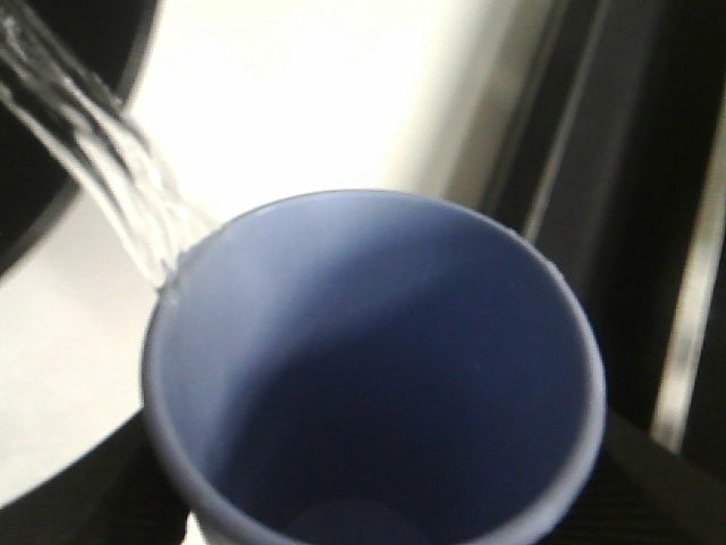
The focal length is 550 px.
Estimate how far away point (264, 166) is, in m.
0.393
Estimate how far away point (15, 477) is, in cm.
31.8
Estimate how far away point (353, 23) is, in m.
0.438
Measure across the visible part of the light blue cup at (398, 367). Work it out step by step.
Actual size: about 7.0 cm
Endpoints: (142, 367), (601, 367)
Size in pixels = 601 - 142 = 459 px
